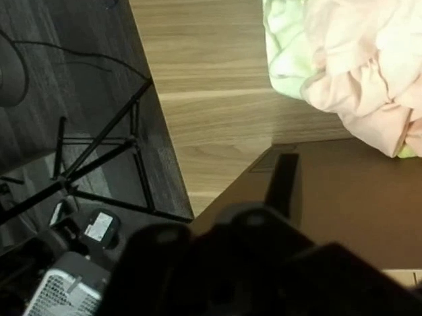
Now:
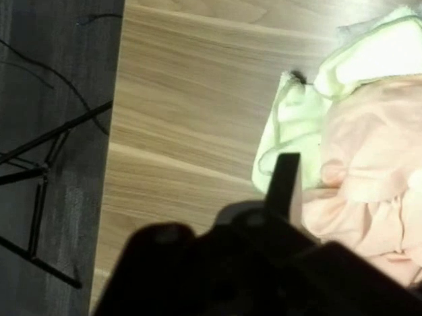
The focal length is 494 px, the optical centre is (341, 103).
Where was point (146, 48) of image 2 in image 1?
[152, 9]
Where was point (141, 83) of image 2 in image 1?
[160, 39]
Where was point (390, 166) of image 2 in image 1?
[355, 37]
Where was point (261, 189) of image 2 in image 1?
[281, 91]
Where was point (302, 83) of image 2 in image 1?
out of view
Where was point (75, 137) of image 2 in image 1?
[146, 106]
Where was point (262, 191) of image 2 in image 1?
[283, 93]
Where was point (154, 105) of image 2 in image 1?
[177, 53]
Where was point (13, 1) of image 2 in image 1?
[47, 8]
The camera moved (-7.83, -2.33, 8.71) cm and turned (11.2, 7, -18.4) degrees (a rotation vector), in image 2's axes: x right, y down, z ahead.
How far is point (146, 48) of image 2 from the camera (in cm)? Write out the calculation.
In image 1: (152, 9)
Lens distortion: small
With the camera's turn undone = (152, 9) rotated by (-11.2, -7, 18.4) degrees = (113, 37)
Parallax in x = 113 - 146 = -33 px
Pixels from centre = 113 - 341 = -228 px
Depth = (focal length · move right - pixels from centre · move ahead) / parallax = (494 · (-7.83) - (-228) · 8.71) / (-33) = (-3868.02 - (-1985.88)) / (-33) = -1882.14 / (-33) = 57.0 cm
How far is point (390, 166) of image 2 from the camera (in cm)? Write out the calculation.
In image 1: (355, 37)
Lens distortion: small
With the camera's turn undone = (355, 37) rotated by (-11.2, -7, 18.4) degrees = (300, 131)
Parallax in x = 300 - 390 = -90 px
Pixels from centre = 300 - 341 = -41 px
Depth = (focal length · move right - pixels from centre · move ahead) / parallax = (494 · (-7.83) - (-41) · 8.71) / (-90) = (-3868.02 - (-357.11)) / (-90) = -3510.91 / (-90) = 39.0 cm
